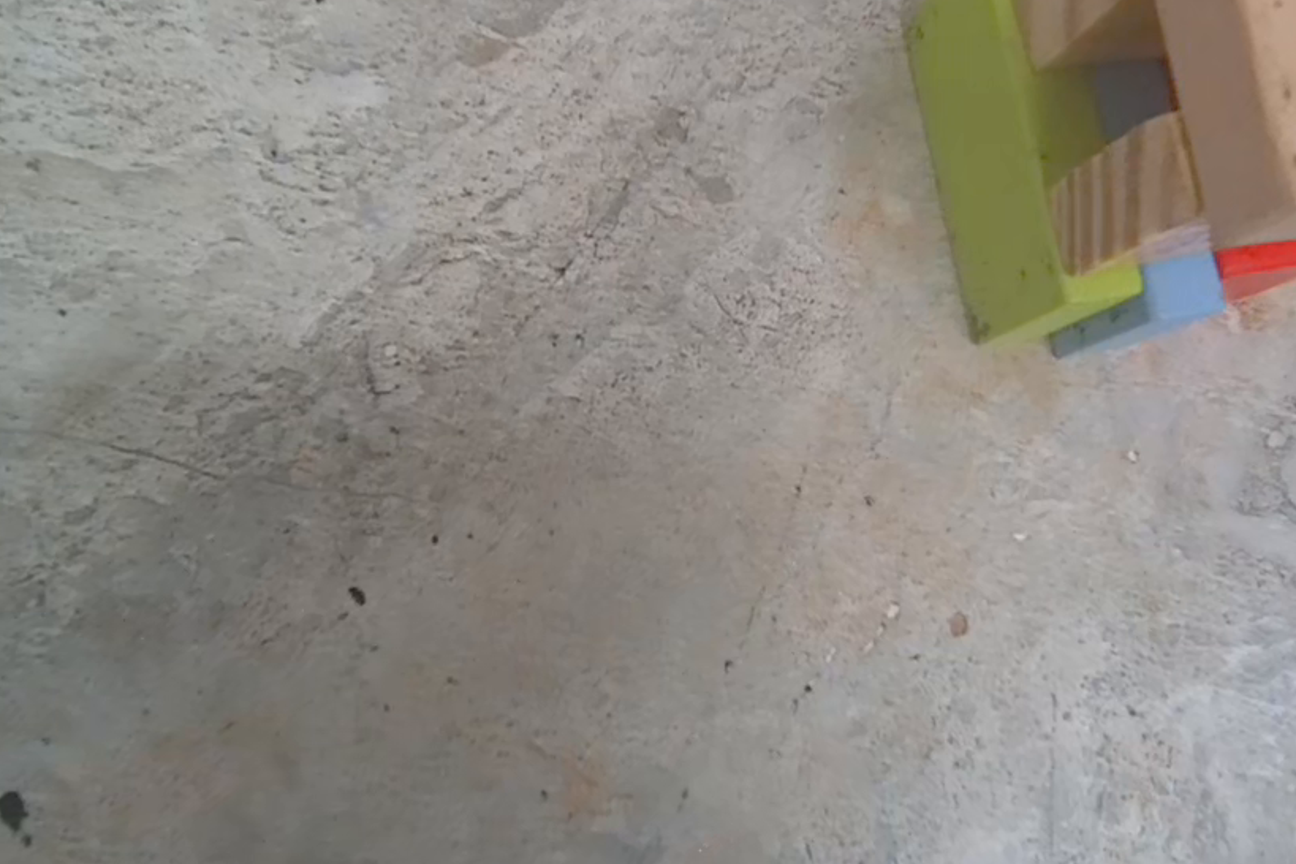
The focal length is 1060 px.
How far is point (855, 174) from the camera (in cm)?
19.5
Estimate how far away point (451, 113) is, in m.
0.178
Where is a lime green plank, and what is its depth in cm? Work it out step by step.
Location: (1008, 121)
Endpoints: (933, 157), (1097, 115)
Size in the image = sqrt((1097 - 933)^2 + (157 - 115)^2) = 169 px
True size: about 3.0 cm
Depth = focal length * true size / size in the image = 1060 * 3.0 / 169 = 18.8 cm
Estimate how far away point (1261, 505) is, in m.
0.203
